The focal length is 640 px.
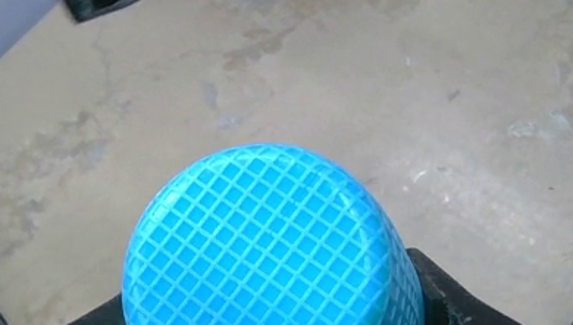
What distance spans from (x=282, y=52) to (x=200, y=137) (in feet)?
0.34

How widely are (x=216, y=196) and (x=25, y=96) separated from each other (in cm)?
65.3

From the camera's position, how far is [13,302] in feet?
1.77

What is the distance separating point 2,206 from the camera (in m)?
0.60

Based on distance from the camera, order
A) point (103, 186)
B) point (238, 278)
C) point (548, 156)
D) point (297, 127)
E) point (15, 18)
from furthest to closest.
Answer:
point (15, 18) > point (103, 186) > point (297, 127) > point (548, 156) > point (238, 278)

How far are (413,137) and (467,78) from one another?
0.204ft

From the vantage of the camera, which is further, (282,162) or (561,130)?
(561,130)

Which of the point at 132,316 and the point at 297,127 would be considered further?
the point at 297,127

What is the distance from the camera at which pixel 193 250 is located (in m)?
0.09

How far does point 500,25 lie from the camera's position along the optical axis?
1.624 ft

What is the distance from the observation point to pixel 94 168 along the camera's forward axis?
0.58 m

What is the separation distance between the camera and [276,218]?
0.282 ft

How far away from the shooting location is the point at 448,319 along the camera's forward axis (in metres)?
0.10

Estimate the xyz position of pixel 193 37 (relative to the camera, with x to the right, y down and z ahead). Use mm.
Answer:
(-90, -120, 625)

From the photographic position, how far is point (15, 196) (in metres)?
0.60

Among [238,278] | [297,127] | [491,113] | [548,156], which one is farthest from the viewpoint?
[297,127]

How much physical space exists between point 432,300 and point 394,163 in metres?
0.37

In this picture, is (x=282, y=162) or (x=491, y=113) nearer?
(x=282, y=162)

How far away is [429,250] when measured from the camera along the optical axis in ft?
1.39

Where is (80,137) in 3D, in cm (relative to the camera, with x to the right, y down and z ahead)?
(-19.7, -2.3, 61.5)

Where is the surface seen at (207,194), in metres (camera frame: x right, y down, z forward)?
(-0.011, 0.005, 0.090)

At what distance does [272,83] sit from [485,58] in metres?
0.18
